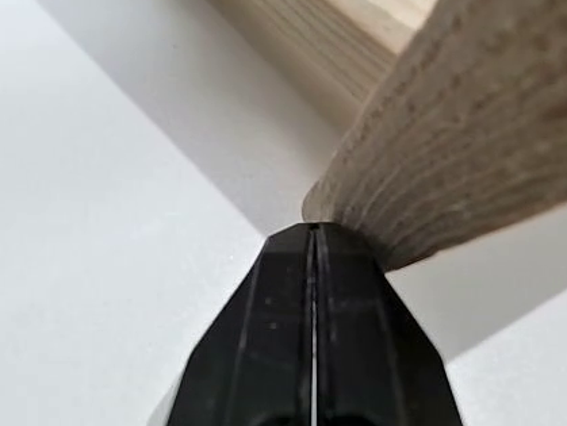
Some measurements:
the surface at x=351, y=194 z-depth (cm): 8.3
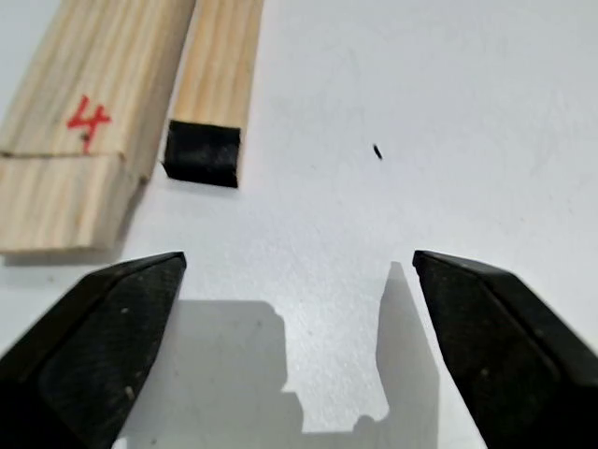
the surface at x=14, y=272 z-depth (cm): 10.6
